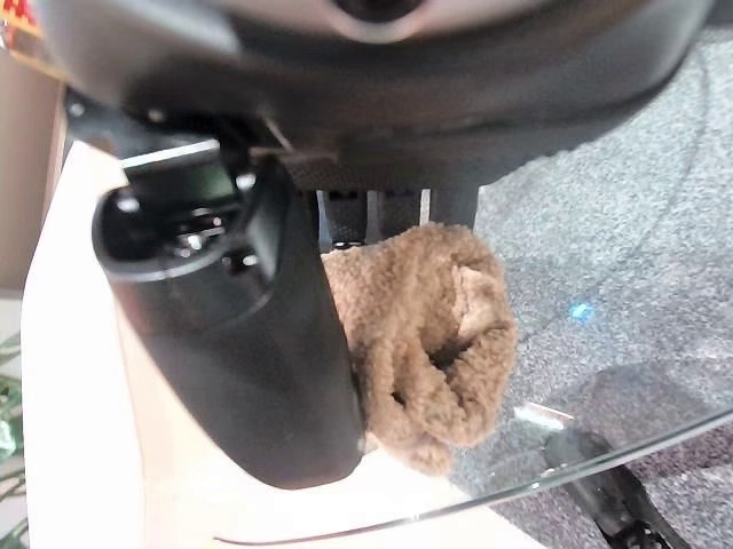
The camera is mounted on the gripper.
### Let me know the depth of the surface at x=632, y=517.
36.6 cm

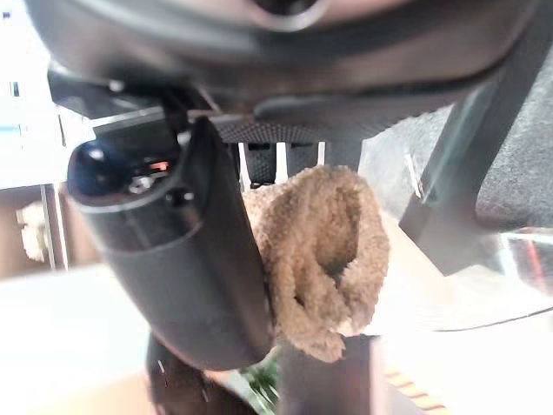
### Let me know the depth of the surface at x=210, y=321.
6.9 cm

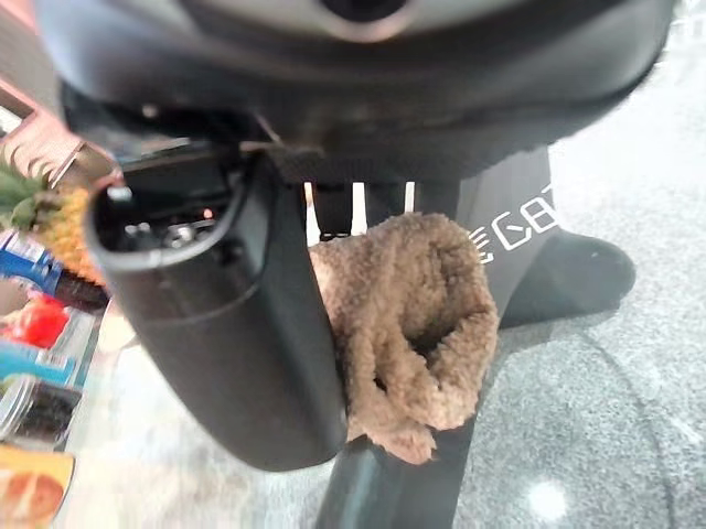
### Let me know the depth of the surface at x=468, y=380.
8.2 cm

